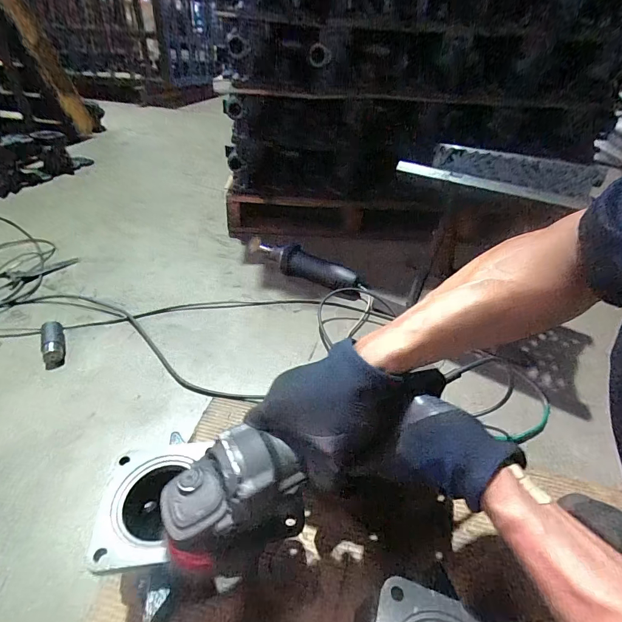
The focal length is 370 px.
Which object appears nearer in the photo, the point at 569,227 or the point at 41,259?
the point at 569,227

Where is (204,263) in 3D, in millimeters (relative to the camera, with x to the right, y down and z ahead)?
(-270, -121, 929)

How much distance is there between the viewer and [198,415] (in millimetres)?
573

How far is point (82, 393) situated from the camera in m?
0.601

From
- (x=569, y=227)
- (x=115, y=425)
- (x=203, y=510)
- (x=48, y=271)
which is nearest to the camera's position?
(x=203, y=510)

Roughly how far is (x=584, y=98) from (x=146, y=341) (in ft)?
4.052

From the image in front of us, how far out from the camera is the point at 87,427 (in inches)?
21.59

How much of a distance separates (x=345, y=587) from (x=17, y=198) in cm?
147.6

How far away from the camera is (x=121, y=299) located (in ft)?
2.592

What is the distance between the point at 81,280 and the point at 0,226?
17.68 inches

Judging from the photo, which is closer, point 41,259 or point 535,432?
point 535,432

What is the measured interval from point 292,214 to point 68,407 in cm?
71.2

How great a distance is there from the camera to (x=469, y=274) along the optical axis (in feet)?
1.057

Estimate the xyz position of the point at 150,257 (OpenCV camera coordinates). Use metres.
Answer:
(-0.409, -0.137, 0.935)

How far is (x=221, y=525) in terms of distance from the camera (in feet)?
0.890

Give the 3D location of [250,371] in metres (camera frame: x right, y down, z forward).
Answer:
(-0.109, 0.109, 0.665)

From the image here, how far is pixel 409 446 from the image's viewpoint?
11.42 inches

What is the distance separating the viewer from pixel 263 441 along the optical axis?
0.954 ft

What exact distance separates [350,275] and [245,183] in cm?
42.2

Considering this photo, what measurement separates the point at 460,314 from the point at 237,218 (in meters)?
0.873

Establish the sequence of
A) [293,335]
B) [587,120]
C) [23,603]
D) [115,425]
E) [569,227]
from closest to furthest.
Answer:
[569,227]
[23,603]
[115,425]
[293,335]
[587,120]

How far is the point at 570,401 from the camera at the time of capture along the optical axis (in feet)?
2.109

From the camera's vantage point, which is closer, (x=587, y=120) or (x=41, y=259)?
(x=41, y=259)
